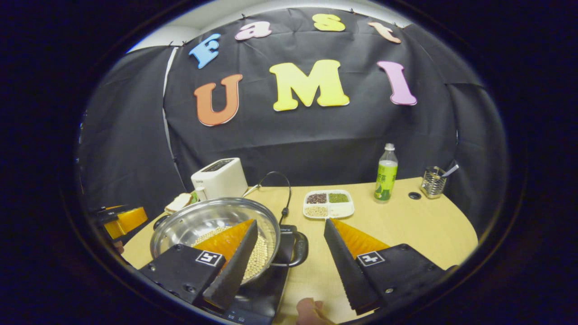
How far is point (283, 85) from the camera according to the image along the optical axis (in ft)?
1.971

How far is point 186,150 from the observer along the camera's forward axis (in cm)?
69.4

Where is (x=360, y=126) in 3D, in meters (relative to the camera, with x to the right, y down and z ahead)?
(0.331, -0.211, 0.601)

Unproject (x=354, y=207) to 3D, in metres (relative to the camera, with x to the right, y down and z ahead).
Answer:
(0.208, 0.152, 0.419)

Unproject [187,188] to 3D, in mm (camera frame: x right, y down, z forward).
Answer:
(-644, 158, 730)

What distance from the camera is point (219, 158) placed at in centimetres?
72.7

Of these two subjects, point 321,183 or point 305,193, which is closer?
point 305,193

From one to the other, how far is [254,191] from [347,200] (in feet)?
1.230

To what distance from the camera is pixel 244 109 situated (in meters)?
0.652

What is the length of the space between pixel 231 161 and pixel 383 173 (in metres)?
0.532

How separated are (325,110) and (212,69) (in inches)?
27.86

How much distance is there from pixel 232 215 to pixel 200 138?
0.616 metres

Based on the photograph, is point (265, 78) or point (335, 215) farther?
point (265, 78)

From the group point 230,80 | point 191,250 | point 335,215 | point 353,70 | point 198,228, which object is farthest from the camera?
point 230,80

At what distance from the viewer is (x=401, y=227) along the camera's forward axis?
0.903 ft

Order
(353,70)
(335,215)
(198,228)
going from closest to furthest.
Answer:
(198,228) < (335,215) < (353,70)

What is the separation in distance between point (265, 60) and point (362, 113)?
590 millimetres

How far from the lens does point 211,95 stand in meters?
0.621

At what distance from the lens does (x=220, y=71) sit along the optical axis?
0.577 meters

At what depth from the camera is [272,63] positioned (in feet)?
1.857

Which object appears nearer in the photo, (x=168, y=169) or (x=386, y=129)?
(x=386, y=129)

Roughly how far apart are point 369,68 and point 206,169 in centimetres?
90.5

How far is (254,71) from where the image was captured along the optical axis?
0.587 metres
